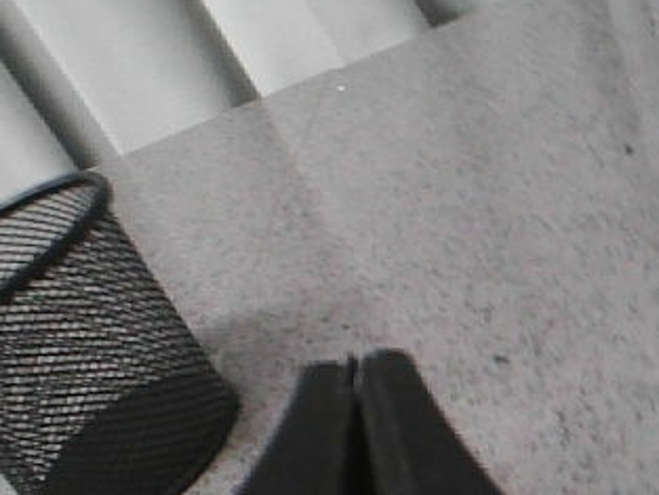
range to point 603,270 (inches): 13.7
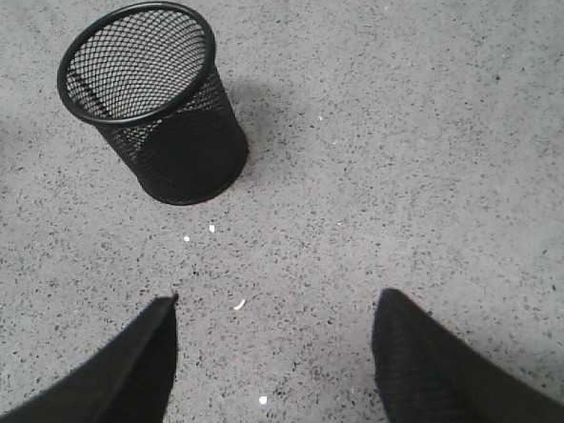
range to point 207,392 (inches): 10.3
